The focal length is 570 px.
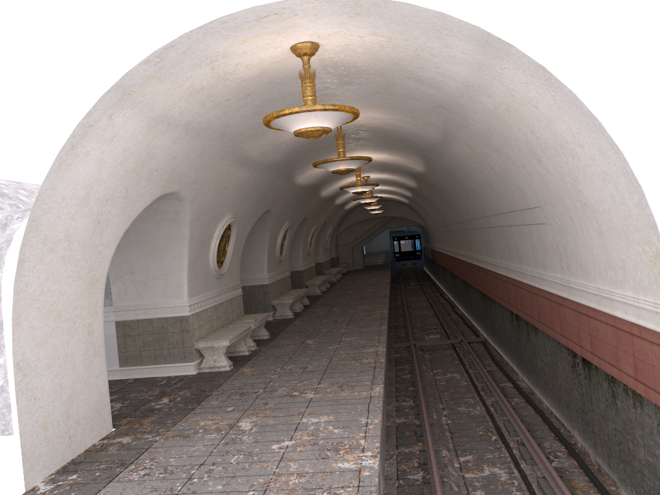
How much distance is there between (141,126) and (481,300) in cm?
1192

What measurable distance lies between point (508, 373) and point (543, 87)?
25.2 ft

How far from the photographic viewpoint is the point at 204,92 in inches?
246

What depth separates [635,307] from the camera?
5.20 m

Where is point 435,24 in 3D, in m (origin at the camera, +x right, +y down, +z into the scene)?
(0.91, -1.91, 4.91)

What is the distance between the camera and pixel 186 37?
4.94 metres

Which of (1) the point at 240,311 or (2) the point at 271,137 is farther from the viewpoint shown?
(1) the point at 240,311

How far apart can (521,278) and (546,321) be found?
1527 mm

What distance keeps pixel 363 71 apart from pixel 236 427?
14.4 feet

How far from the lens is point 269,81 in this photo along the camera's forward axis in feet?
22.4

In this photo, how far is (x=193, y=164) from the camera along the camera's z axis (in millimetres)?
7864

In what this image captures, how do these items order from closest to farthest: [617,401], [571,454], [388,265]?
[617,401] < [571,454] < [388,265]

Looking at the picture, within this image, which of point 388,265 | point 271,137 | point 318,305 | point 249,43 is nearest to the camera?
point 249,43

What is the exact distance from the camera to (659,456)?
208 inches

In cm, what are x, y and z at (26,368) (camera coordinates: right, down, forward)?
(-280, 111, 526)

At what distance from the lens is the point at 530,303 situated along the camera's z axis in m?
9.42

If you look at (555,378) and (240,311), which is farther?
(240,311)

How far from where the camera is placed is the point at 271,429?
621 cm

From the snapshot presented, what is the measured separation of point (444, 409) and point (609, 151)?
642 centimetres

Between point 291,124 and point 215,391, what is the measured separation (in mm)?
4237

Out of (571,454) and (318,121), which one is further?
(571,454)

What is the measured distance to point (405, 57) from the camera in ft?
19.9

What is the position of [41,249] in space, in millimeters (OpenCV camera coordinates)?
(-2712, 21, 5374)
